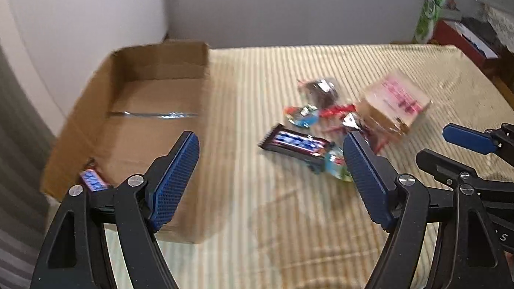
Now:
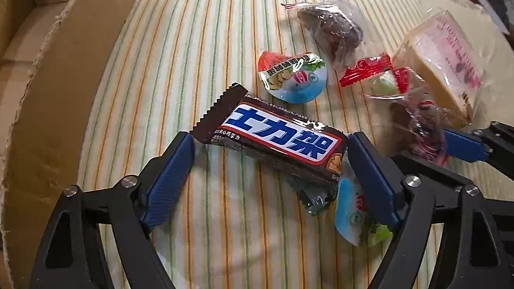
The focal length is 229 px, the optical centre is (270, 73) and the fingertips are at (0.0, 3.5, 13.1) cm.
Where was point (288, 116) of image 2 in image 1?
[301, 134]
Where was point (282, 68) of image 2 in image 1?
[297, 112]
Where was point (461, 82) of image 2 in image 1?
[399, 112]
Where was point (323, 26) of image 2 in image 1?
[316, 91]
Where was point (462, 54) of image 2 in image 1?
[404, 96]
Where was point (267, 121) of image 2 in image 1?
[292, 137]
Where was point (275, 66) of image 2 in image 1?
[293, 112]
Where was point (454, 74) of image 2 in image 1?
[392, 109]
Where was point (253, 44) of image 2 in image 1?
[282, 102]
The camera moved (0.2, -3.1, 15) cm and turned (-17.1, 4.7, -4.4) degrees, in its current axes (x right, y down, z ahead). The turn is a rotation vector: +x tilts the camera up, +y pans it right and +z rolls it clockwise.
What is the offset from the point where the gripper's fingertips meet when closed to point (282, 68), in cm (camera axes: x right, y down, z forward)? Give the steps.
Match in image 1: (297, 112)
Lens distortion: too large to triangulate
Estimated depth ≈ 13.1 cm
Right of the camera = (x − centre x) × depth / focal length = (282 − 270) × 13.1 / 229 = 0.7 cm
Down from the camera = (y − centre y) × depth / focal length = (68 − 73) × 13.1 / 229 = -0.3 cm
From the fingertips = (right, down, depth) − fingertips = (0.7, -0.3, 13.1) − (0.0, 3.5, 13.1) = (0.7, -3.8, 0.0) cm
Between the fingers? no
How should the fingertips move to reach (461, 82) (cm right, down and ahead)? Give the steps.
Match in image 1: (399, 112)
Lens distortion: too large to triangulate
Estimated depth ≈ 12.6 cm
Right of the camera ≈ 14.1 cm
Down from the camera ≈ 0.7 cm
From the fingertips = (right, down, depth) − fingertips = (14.1, 0.7, 12.6) − (0.0, 3.5, 13.1) = (14.1, -2.8, -0.5) cm
Between the fingers? no
